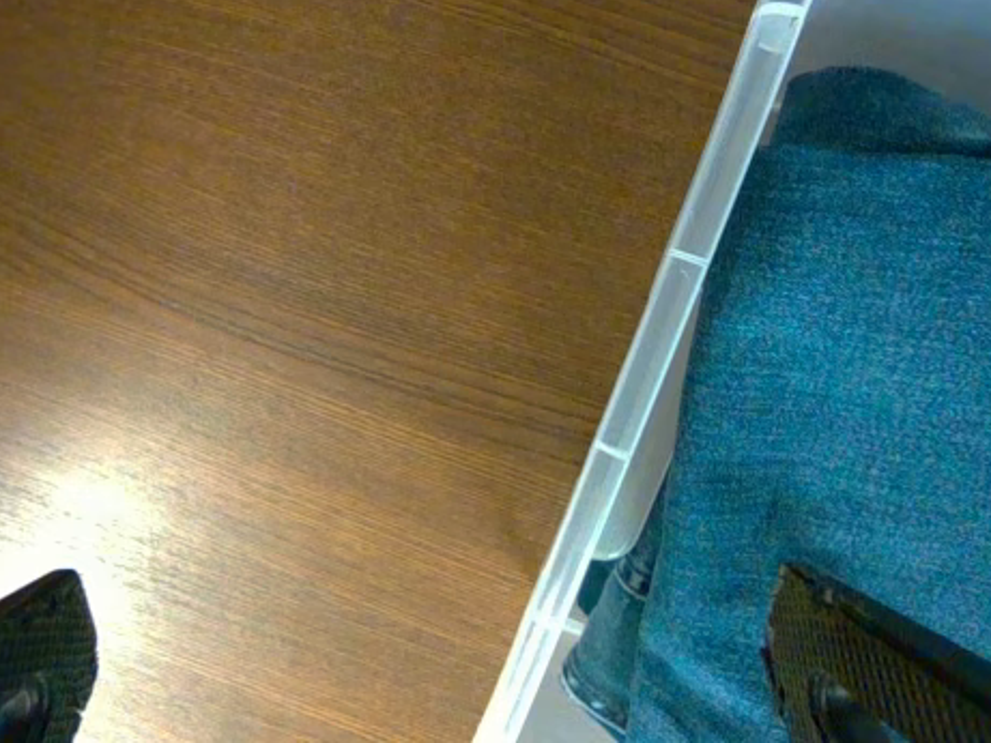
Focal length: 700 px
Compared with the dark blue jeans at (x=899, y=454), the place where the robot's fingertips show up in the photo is lower.
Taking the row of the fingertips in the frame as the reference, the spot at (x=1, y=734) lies below it.
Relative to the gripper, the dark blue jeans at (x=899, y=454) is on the right.
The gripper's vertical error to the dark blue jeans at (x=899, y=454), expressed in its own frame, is 1.0 inches down.
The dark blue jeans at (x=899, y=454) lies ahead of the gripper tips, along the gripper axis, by 3.0 inches.
